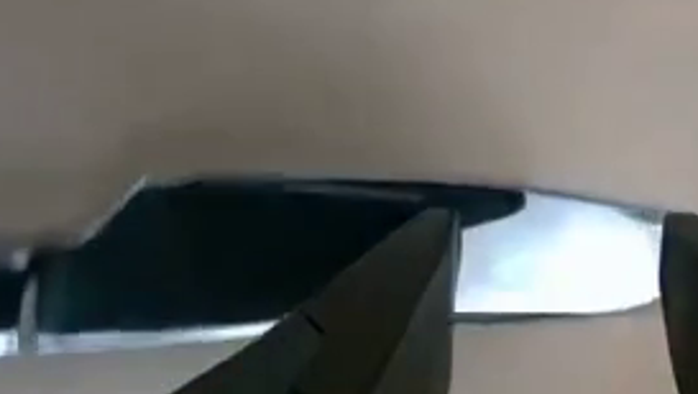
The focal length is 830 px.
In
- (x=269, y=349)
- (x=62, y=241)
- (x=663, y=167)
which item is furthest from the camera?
(x=663, y=167)

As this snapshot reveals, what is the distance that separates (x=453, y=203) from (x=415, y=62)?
0.020 meters

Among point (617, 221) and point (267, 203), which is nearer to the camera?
point (267, 203)

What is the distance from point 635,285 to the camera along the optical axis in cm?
12.6

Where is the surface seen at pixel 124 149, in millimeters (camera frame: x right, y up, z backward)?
(-23, 5, -90)

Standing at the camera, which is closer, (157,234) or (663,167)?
(157,234)

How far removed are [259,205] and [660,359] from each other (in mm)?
77

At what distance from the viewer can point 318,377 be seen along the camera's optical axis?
65 mm

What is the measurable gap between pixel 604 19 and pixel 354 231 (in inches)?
1.70

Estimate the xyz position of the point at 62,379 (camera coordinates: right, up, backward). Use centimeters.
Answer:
(-3.1, -2.0, -9.8)

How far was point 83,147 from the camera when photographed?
8.9cm

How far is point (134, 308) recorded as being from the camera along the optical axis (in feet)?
0.319

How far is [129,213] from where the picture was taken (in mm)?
93

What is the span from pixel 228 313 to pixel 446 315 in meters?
0.026

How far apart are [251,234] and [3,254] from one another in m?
0.025

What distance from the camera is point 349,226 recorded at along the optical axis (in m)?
0.102

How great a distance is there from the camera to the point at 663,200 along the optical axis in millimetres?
122

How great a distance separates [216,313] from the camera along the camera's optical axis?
0.331 ft

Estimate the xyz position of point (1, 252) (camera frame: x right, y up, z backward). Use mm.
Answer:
(-35, -5, -90)

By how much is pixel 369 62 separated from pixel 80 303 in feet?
0.134

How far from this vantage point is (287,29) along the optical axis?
91 mm

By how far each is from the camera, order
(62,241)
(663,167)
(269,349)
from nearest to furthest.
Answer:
(269,349)
(62,241)
(663,167)

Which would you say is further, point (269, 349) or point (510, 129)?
point (510, 129)
